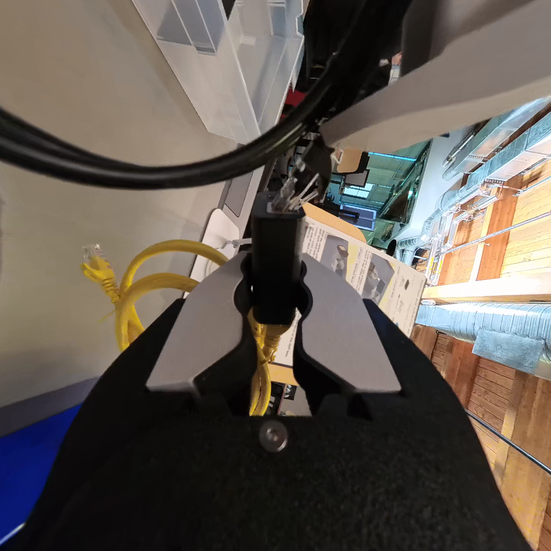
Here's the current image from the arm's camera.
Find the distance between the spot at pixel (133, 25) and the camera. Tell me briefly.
Looks like 22.3 centimeters.
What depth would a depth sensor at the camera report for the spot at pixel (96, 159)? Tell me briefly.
Somewhere near 6.0 centimeters.
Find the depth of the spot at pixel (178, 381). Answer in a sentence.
I'd say 6.3 centimeters.
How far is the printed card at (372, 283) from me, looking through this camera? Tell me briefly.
50.8 centimeters or so.
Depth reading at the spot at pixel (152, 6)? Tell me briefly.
Depth: 21.3 centimeters.
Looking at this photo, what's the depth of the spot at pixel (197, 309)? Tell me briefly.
8.6 centimeters from the camera.
